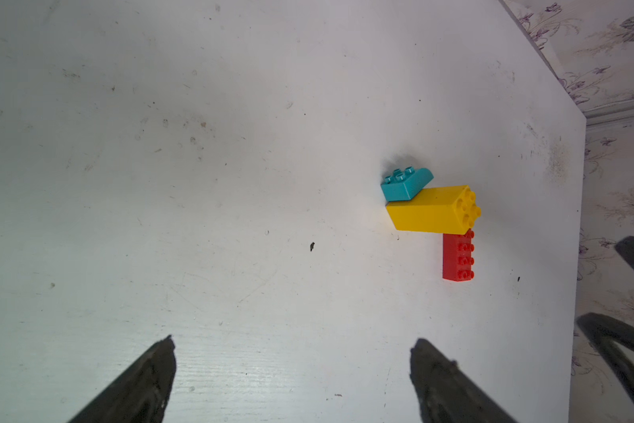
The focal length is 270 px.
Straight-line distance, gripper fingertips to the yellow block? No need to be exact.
Roughly 212 mm.
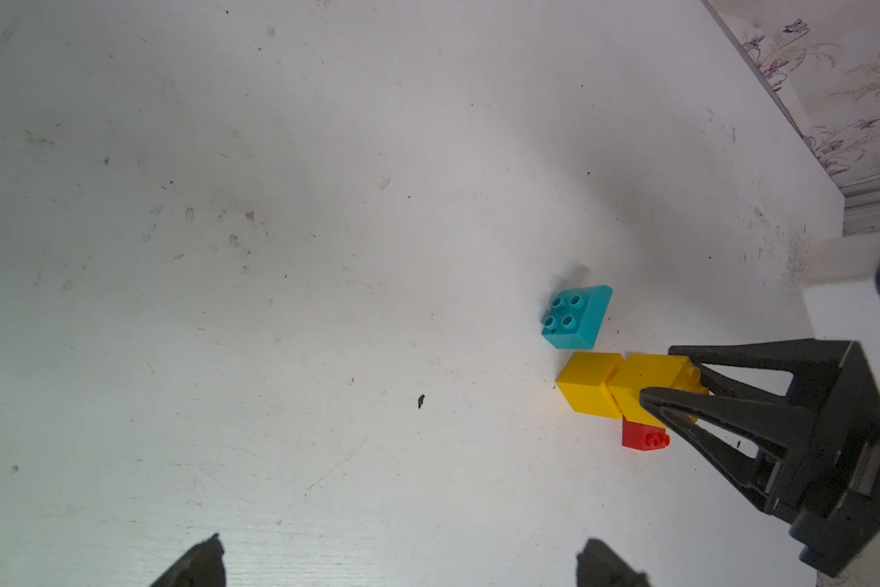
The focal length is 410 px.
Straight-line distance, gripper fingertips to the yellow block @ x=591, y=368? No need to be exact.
Roughly 250 mm.
